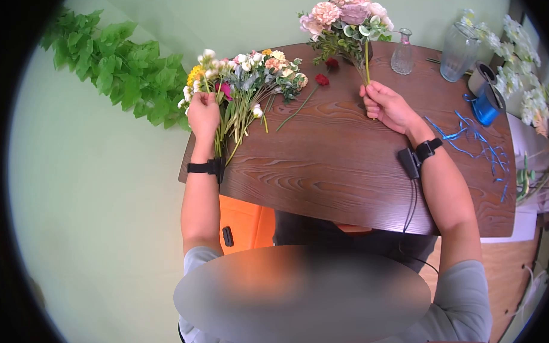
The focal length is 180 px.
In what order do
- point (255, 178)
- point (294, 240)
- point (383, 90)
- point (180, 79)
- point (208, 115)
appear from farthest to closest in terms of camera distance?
point (180, 79) > point (294, 240) > point (255, 178) > point (208, 115) > point (383, 90)

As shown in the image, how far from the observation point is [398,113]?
0.305 meters

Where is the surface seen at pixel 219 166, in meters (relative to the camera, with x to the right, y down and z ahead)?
(-0.141, -0.013, 0.455)

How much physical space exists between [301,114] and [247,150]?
192mm

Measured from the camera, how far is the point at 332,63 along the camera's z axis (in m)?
0.463

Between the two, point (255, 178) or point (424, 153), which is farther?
point (255, 178)

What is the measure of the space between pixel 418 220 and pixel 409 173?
4.41 inches

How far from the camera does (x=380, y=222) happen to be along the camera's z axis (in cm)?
35.1

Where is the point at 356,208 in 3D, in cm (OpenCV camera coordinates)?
(18.4, 8.3, 38.0)

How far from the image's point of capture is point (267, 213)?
94.5cm

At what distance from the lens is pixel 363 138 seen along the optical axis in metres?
0.404

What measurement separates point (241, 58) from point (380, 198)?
1.724 feet

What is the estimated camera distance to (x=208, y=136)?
1.319ft

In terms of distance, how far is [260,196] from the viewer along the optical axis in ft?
1.633

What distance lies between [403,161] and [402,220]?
0.135m

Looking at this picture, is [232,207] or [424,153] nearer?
[424,153]

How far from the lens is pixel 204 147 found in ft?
1.306

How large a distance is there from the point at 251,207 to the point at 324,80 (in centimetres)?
68.2

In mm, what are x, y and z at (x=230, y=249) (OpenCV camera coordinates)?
(-241, 420, 912)

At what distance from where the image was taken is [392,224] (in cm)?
34.1

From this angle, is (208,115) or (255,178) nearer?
(208,115)

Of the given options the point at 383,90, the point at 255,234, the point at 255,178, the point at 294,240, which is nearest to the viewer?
the point at 383,90

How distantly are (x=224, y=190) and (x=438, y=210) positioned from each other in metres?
0.572
